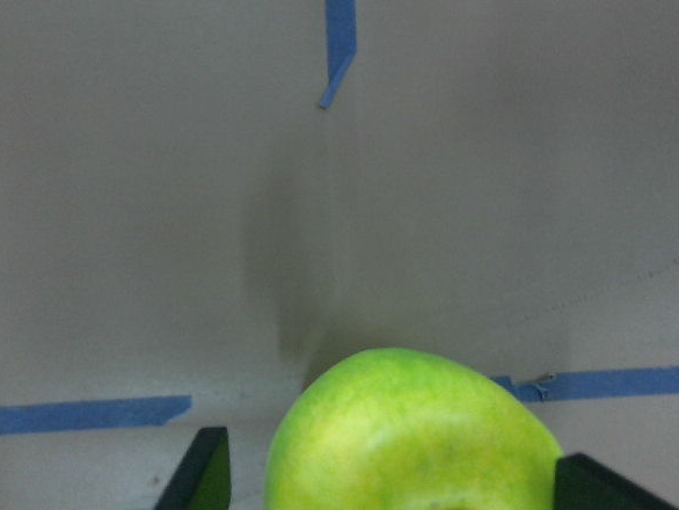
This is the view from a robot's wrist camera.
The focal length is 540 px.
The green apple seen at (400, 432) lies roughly 28 mm from the fingertips.
